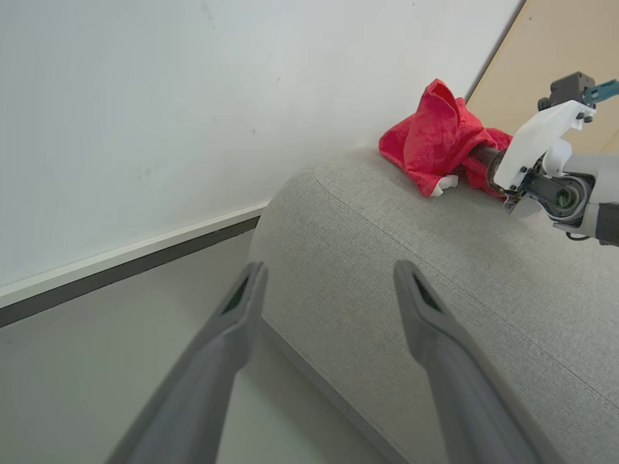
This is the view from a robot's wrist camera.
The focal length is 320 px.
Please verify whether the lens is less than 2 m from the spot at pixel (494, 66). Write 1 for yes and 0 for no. 1
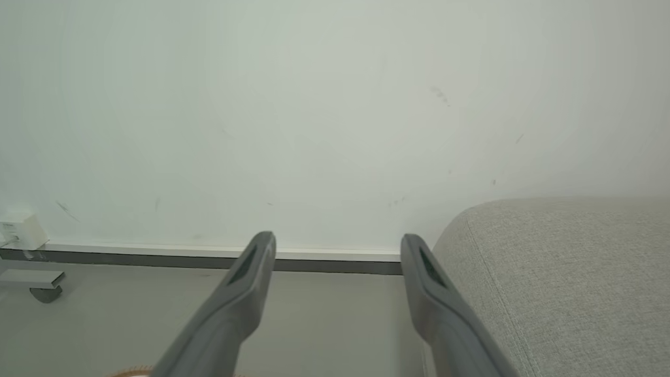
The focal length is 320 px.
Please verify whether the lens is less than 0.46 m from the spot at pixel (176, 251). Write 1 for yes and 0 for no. 0
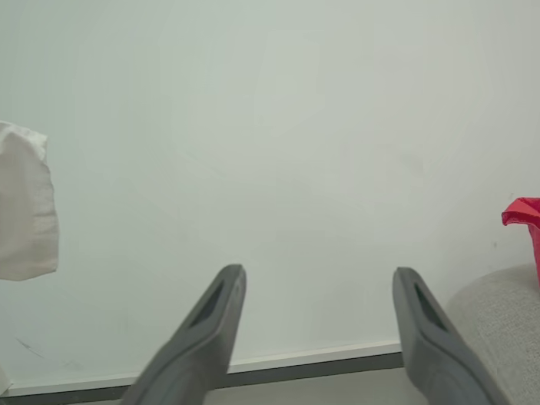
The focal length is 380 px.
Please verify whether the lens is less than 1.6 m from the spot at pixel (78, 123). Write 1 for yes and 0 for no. 1
